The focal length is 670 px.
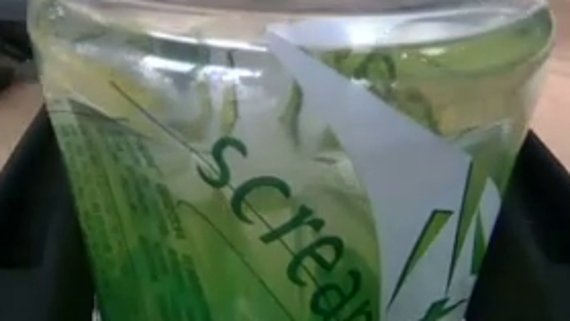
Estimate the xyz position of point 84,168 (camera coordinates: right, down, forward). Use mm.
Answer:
(-25, 1, 81)

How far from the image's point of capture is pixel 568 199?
0.097 m

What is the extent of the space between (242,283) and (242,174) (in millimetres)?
15

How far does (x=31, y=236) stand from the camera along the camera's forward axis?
0.087 m

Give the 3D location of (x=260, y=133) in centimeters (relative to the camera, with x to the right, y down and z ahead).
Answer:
(-0.3, -0.3, 7.1)

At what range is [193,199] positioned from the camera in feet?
0.248

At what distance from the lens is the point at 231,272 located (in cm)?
8.0

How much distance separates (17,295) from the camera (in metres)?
0.076

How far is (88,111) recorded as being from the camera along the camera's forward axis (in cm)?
7.6

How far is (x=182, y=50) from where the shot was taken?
0.229 feet

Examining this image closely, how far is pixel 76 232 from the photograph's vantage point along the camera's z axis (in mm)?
89

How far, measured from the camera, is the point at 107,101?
0.074 meters

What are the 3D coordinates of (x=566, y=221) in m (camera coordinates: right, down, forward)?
(0.037, 0.008, 0.095)
